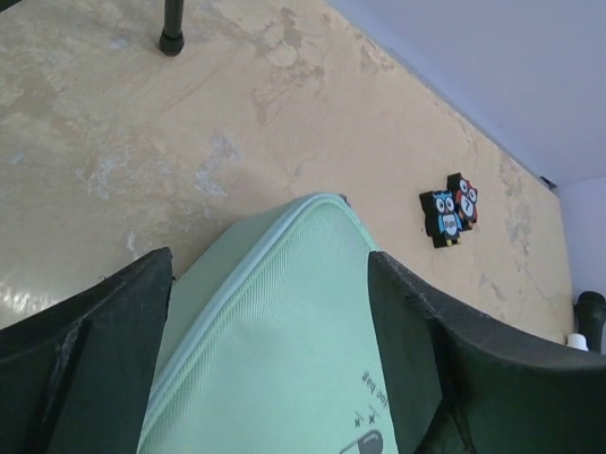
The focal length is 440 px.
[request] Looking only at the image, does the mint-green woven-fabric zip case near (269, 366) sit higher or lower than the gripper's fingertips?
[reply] lower
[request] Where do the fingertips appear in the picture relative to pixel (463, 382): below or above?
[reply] above
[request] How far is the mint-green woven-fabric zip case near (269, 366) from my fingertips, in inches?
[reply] 4.2 inches
